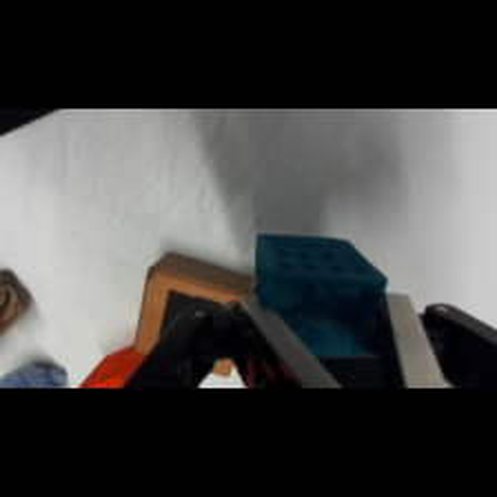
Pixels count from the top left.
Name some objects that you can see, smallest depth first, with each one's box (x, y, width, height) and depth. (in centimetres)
brown wooden box: [135, 253, 120, 122], 21.5 cm
orange object: [80, 346, 64, 42], 24.4 cm
brown patterned object: [0, 271, 22, 64], 25.2 cm

